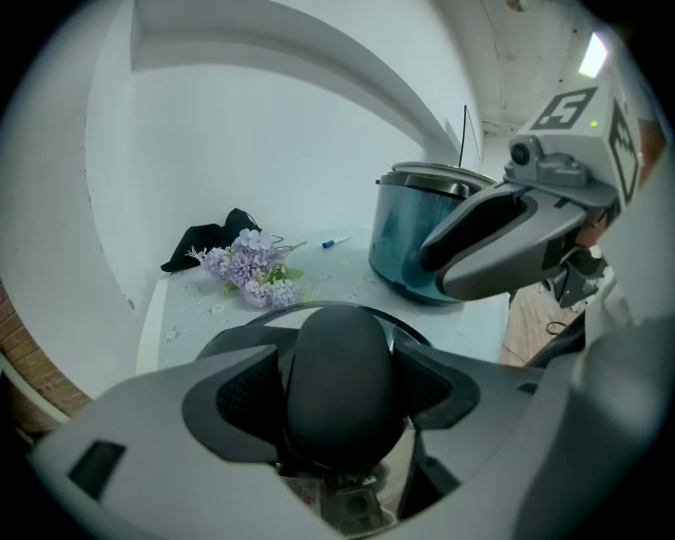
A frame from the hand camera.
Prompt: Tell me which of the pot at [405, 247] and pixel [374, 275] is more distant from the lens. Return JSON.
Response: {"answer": "pixel [374, 275]"}

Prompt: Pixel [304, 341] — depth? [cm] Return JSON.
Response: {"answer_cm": 9.2}

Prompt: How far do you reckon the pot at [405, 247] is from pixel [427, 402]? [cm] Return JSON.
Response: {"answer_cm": 20.2}

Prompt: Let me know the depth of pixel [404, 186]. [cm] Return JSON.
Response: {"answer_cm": 19.6}

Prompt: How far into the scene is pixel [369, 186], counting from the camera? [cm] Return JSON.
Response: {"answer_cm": 78.9}

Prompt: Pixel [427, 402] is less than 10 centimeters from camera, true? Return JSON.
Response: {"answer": true}

